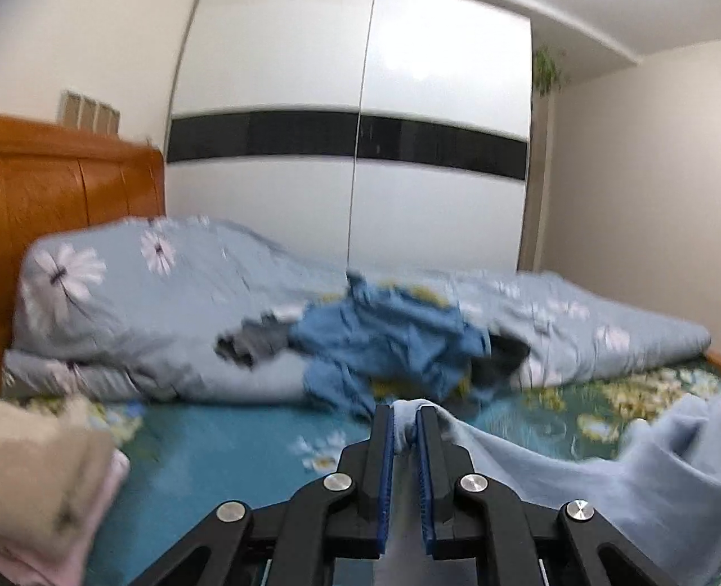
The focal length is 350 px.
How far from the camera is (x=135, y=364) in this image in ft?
1.674

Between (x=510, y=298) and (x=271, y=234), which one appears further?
(x=271, y=234)

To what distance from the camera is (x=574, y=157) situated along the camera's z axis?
267.1 cm

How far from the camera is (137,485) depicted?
0.329m

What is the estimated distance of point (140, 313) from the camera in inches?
23.86

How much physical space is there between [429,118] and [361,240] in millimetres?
791

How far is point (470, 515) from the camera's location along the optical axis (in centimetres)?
6.6

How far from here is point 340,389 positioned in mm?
555

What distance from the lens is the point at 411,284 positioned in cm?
130.4

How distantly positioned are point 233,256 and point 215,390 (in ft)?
2.392

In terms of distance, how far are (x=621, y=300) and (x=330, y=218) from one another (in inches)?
88.72

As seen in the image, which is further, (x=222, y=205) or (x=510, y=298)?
(x=222, y=205)

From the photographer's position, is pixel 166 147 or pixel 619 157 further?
pixel 619 157

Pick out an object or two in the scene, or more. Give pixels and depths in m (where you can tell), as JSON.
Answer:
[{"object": "orange wooden headboard", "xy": [45, 192]}, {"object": "light blue garment", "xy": [670, 468]}, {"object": "rolled pale blue floral duvet", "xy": [130, 316], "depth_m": 0.578}]

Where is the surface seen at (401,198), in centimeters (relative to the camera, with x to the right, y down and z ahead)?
(21.4, -51.5, 181.9)

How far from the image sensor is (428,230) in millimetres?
1871

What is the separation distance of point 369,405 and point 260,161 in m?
1.555

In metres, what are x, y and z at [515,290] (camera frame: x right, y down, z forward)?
(0.620, -0.018, 1.290)
